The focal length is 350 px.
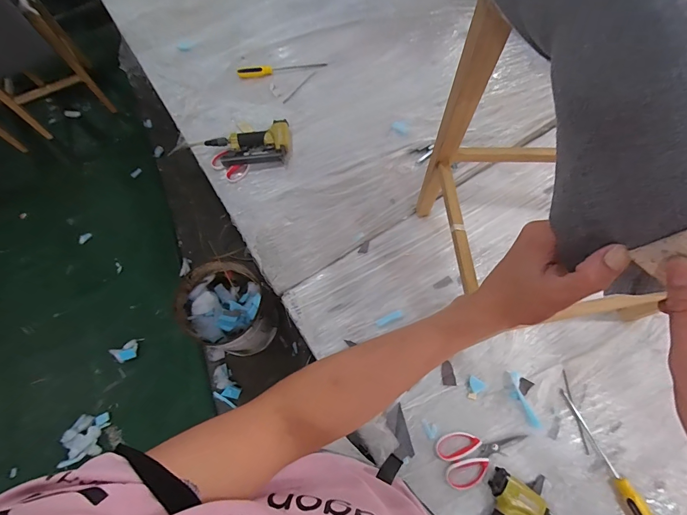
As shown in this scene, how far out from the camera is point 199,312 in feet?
3.844

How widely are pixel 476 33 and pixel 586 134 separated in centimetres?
30.3

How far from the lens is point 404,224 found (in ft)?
3.054

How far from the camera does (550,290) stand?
0.893 ft

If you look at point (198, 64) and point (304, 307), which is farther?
point (198, 64)

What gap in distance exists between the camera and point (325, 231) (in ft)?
3.062

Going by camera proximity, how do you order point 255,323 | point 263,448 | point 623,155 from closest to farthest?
1. point 623,155
2. point 263,448
3. point 255,323

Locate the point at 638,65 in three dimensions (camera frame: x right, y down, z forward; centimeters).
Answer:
(18.1, -11.8, 21.6)

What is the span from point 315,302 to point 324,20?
109.3cm

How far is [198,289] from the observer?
1207 mm

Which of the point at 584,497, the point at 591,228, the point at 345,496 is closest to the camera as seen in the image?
the point at 591,228

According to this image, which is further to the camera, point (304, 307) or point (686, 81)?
point (304, 307)

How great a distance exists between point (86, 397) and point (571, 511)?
1.600 meters

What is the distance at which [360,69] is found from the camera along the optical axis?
1168mm

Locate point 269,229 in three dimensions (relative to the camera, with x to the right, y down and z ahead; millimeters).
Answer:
(-198, -74, 937)

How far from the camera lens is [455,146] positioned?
66.3cm

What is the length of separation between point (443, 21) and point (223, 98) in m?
0.781

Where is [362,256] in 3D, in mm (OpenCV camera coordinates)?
(50, -3, 901)

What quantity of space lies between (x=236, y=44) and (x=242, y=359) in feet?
3.873

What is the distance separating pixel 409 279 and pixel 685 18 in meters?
0.705

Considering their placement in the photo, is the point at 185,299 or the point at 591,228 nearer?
the point at 591,228

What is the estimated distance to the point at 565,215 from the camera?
0.271m

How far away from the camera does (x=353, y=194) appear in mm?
964
